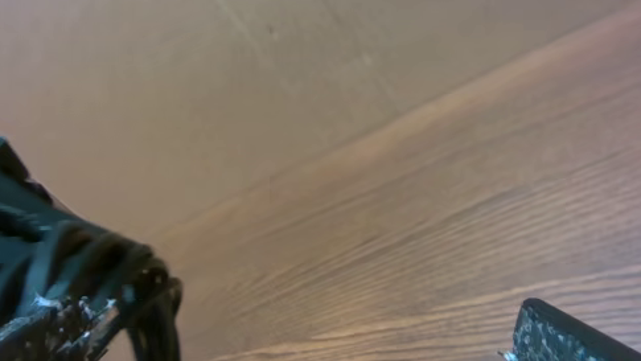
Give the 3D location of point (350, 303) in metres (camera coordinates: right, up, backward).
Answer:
(0.033, -0.135, -0.480)

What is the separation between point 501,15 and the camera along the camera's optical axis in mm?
590

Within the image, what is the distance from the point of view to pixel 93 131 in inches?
33.54

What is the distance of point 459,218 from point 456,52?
28.8 centimetres

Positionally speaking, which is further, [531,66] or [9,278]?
[531,66]

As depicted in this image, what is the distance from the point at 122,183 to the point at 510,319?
2.721ft

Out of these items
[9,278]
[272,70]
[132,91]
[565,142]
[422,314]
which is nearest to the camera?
[9,278]

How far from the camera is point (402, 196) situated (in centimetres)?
55.6

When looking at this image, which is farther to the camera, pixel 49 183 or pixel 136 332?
pixel 49 183

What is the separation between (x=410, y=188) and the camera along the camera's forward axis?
21.96 inches

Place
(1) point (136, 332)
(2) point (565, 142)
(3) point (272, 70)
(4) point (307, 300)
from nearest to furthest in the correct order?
(1) point (136, 332), (2) point (565, 142), (4) point (307, 300), (3) point (272, 70)

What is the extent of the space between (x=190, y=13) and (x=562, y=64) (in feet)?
1.77

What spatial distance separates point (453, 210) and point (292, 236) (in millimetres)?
256

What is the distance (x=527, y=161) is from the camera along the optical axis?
467mm

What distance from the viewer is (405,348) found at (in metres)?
0.40

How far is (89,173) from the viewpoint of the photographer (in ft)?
3.05

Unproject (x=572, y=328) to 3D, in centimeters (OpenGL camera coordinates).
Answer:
(4.6, -2.7, -8.0)

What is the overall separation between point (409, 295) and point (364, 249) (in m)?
0.10

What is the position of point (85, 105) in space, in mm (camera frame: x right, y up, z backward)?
(-458, 147, -812)

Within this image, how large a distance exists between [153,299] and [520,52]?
615 millimetres

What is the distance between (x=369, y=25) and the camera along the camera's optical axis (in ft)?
2.07

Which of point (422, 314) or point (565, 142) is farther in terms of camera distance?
point (565, 142)

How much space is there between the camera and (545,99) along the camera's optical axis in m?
0.52
